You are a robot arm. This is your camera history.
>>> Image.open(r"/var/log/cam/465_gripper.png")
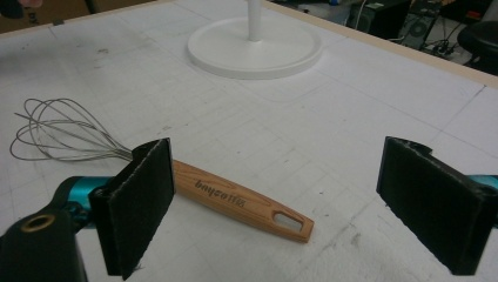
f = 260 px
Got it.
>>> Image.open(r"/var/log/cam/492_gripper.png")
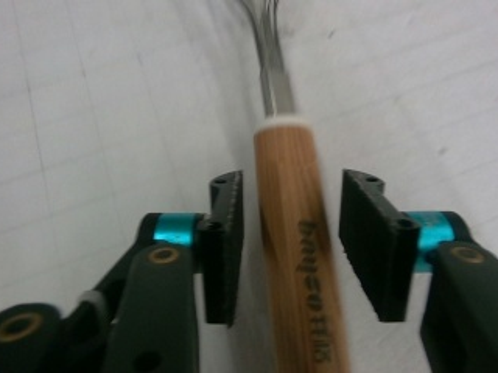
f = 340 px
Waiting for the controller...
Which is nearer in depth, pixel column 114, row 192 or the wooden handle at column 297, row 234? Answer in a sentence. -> From the camera's viewpoint, the closer of pixel column 114, row 192 and the wooden handle at column 297, row 234 is the wooden handle at column 297, row 234.
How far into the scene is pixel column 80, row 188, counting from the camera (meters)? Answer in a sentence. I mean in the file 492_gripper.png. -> The image puts pixel column 80, row 188 at a depth of 0.13 m.
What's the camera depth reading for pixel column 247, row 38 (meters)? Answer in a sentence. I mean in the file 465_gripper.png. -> From the look of it, pixel column 247, row 38 is 0.40 m from the camera.
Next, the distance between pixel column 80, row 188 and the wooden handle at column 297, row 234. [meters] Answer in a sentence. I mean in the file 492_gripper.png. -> A string stretched from pixel column 80, row 188 to the wooden handle at column 297, row 234 would measure 0.08 m.
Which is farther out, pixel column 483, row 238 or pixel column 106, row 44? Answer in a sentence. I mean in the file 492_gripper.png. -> Seen from the camera, of pixel column 483, row 238 and pixel column 106, row 44 the further one is pixel column 106, row 44.
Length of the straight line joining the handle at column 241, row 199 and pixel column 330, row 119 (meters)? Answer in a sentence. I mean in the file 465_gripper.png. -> The real-world distance between the handle at column 241, row 199 and pixel column 330, row 119 is approximately 0.14 m.
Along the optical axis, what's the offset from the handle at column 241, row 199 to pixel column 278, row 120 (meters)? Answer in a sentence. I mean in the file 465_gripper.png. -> The distance from the camera to pixel column 278, row 120 minus the distance to the handle at column 241, row 199 comes out to 0.09 m.
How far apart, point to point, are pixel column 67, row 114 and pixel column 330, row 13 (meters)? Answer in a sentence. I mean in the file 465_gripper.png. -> A string stretched from pixel column 67, row 114 to pixel column 330, row 13 would measure 2.01 m.
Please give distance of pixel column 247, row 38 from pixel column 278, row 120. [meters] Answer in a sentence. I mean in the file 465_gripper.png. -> The distance of pixel column 247, row 38 from pixel column 278, row 120 is about 0.20 m.
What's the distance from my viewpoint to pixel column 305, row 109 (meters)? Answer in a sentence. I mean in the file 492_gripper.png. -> Pixel column 305, row 109 sits 0.13 m from the camera.
